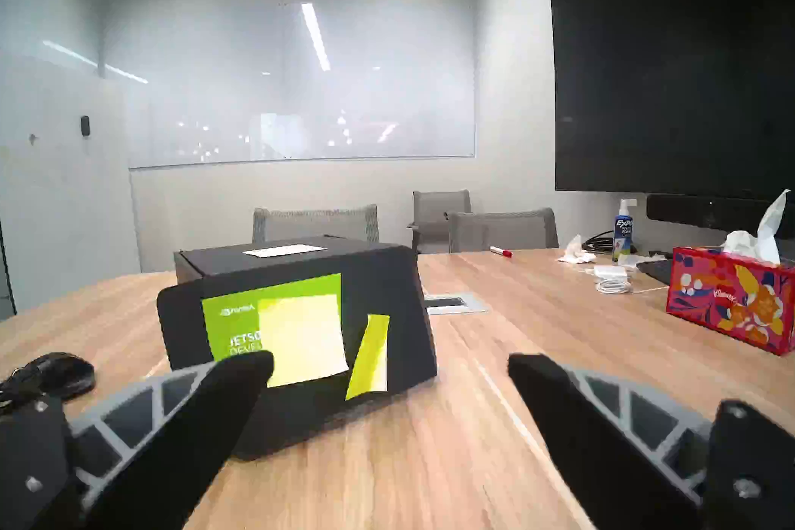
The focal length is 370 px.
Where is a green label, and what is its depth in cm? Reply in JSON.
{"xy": [230, 315], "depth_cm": 30.2}
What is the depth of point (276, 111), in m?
2.778
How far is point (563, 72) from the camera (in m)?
1.399
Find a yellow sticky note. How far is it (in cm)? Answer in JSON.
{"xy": [301, 333], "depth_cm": 32.9}
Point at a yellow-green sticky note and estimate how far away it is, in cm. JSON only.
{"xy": [368, 377], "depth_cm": 35.9}
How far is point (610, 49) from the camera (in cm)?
110.5
